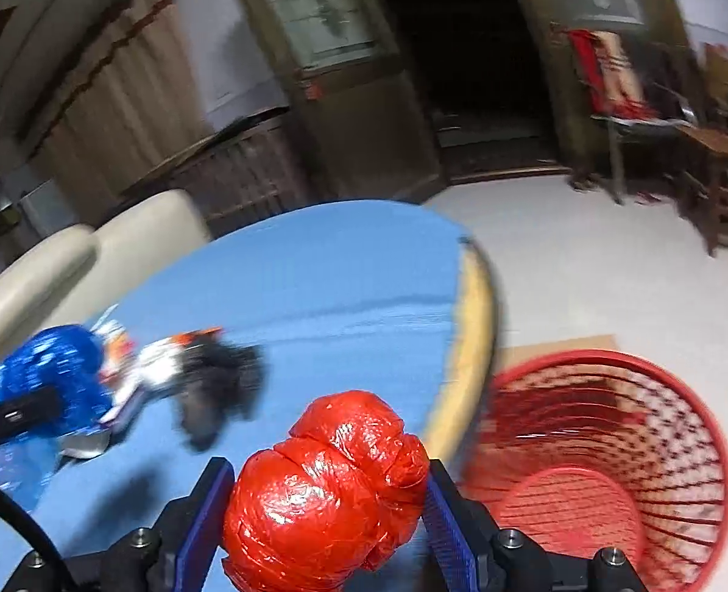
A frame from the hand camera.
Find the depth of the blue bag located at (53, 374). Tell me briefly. The blue bag located at (53, 374) lies at roughly 0.145 m from the camera.
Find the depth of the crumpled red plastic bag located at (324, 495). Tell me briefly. The crumpled red plastic bag located at (324, 495) lies at roughly 0.090 m from the camera.
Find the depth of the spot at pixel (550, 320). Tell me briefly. The spot at pixel (550, 320) lies at roughly 1.135 m from the camera.
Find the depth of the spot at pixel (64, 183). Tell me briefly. The spot at pixel (64, 183) lies at roughly 3.119 m from the camera.
